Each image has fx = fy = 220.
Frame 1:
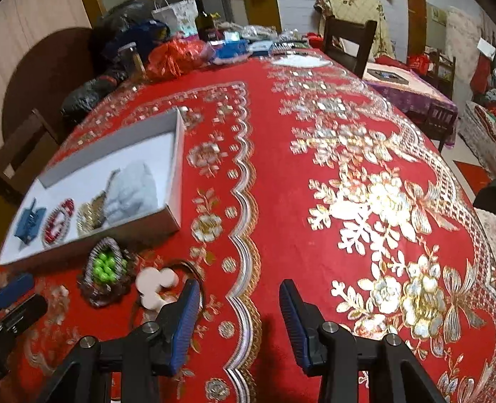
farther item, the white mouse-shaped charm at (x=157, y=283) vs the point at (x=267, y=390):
the white mouse-shaped charm at (x=157, y=283)
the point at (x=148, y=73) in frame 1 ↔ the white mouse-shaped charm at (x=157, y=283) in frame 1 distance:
75.1 centimeters
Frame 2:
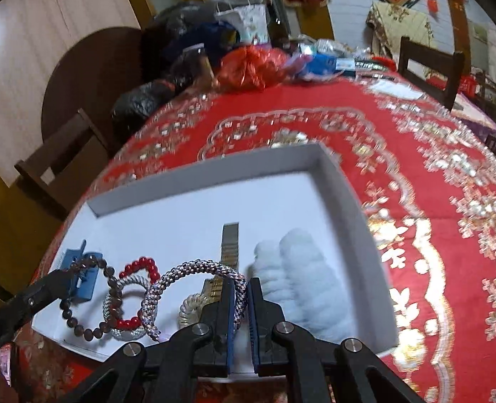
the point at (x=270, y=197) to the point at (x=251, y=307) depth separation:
13.7 centimeters
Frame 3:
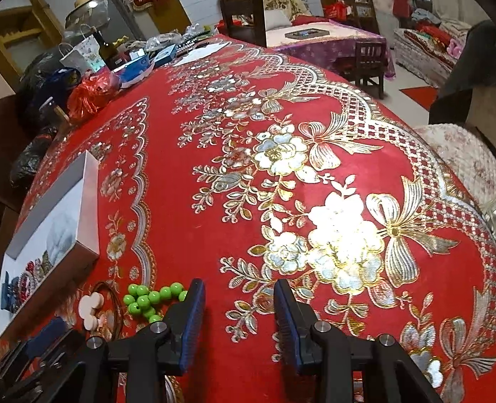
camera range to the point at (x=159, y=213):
19.3 centimeters
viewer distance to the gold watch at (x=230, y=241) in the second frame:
19.4 centimeters
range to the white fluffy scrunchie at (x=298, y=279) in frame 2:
11.7 centimeters
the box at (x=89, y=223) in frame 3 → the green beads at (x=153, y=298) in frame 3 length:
13.4 centimeters
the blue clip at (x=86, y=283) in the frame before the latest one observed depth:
18.4 centimeters
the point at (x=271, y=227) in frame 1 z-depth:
18.5 centimeters
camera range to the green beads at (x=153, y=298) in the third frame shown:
13.3 centimeters
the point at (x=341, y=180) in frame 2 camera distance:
18.2 centimeters
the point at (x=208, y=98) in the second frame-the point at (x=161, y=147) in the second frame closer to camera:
the point at (x=161, y=147) in the second frame
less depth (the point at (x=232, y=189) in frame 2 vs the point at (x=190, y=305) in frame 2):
the point at (x=190, y=305) in frame 2
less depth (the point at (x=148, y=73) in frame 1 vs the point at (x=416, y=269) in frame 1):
the point at (x=416, y=269) in frame 1
